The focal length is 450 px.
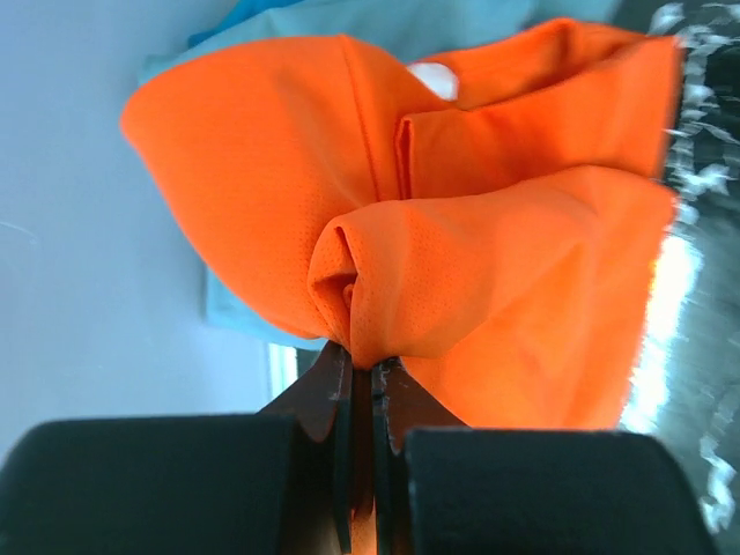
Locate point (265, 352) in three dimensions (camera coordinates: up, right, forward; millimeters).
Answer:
(-60, -90, 384)

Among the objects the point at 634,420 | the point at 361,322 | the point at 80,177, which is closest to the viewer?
the point at 361,322

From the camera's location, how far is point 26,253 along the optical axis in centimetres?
20.1

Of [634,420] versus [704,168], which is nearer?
[704,168]

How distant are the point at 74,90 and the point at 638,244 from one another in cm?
28.6

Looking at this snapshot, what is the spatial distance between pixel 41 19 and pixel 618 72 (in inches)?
10.24

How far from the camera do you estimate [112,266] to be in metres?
0.24

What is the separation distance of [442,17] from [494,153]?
10.1 centimetres

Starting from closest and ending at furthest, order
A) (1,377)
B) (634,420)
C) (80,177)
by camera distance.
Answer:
(1,377) < (80,177) < (634,420)

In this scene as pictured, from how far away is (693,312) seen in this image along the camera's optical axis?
0.831ft

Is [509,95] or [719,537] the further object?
[719,537]

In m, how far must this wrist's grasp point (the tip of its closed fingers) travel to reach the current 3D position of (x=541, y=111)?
0.14

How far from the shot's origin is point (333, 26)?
26.1cm

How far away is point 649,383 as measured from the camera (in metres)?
0.27

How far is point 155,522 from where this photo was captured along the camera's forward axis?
0.096 feet

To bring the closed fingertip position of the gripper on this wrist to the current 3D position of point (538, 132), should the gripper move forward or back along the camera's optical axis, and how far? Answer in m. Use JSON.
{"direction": "forward", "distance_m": 0.064}

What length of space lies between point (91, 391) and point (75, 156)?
0.12 meters

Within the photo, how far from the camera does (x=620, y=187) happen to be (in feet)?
0.69

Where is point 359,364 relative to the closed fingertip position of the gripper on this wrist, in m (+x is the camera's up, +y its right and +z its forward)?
(0.000, -0.001, -0.042)

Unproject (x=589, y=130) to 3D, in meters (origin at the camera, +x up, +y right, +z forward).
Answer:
(0.071, 0.102, 0.210)

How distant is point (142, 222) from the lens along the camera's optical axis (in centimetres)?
26.0

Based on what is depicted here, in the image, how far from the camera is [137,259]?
0.848 feet

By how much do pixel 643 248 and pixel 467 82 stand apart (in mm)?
123

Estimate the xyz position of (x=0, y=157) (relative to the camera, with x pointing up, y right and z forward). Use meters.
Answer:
(0.052, -0.157, 0.188)

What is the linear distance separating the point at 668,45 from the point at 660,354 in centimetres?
16.7

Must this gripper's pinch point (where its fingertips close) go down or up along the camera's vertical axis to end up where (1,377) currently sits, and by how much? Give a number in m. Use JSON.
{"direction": "down", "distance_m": 0.023}

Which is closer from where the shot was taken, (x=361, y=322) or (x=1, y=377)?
(x=361, y=322)
